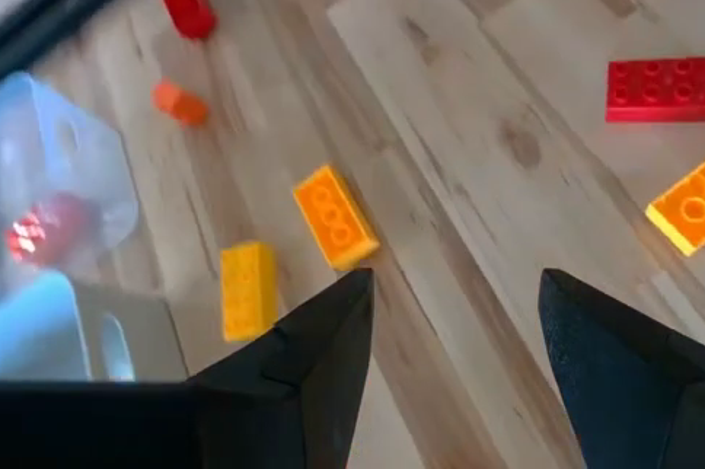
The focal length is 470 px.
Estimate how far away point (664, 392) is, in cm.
6.3
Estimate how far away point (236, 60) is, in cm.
41.0
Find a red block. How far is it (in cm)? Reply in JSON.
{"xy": [675, 91], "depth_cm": 25.9}
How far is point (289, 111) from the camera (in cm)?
37.5
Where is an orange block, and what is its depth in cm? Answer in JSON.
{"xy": [176, 102], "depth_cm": 38.0}
